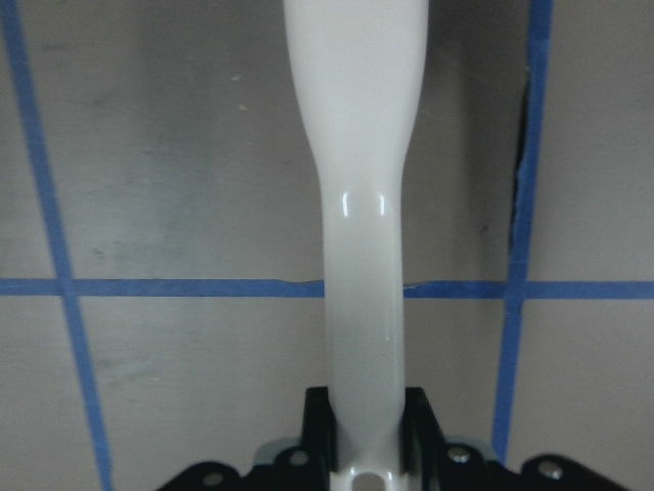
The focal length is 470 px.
Judging by eye, the surface at column 358, row 132 is 129 millimetres from the camera.
Along the camera's viewing axis, the surface at column 574, row 436 is 268 millimetres out.
The photo places the surface at column 618, row 214 at a depth of 227 millimetres.
The photo places the surface at column 636, row 16 at a depth of 199 millimetres.
Between the surface at column 275, row 341 and the surface at column 518, row 94, the one more in the foreground is the surface at column 518, row 94.
